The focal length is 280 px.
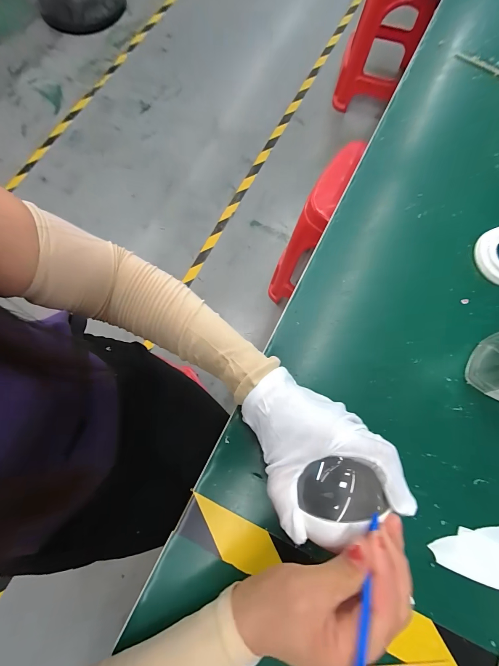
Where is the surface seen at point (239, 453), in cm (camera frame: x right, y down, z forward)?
(-1.0, 12.0, 26.2)

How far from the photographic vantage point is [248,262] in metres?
1.27

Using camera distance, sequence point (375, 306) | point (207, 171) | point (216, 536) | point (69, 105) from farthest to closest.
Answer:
point (69, 105), point (207, 171), point (375, 306), point (216, 536)

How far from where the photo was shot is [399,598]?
143 mm

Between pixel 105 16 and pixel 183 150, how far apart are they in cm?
102.2

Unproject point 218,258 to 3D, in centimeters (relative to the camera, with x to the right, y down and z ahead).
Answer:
(-13.4, -30.0, 128.1)

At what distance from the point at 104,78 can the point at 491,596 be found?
228.8 centimetres

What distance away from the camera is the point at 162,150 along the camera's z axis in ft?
4.72

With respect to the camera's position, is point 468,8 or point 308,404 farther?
point 468,8

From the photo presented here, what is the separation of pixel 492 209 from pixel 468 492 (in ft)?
1.09

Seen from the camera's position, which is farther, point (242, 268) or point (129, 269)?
point (242, 268)

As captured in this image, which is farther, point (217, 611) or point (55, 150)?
point (55, 150)

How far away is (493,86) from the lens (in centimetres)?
44.3

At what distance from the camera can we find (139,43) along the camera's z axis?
5.776 feet

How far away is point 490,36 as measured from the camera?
484 mm

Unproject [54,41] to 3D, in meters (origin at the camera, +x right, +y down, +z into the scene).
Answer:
(-1.060, -1.542, 1.776)

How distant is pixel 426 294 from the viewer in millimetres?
328

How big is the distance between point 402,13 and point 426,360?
77.21 inches

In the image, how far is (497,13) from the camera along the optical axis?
1.665ft

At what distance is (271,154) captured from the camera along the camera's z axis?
1472 mm

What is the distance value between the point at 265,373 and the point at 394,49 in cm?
209.5

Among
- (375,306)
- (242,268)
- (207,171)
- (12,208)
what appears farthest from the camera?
(207,171)

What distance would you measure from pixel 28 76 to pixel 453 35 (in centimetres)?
205.5
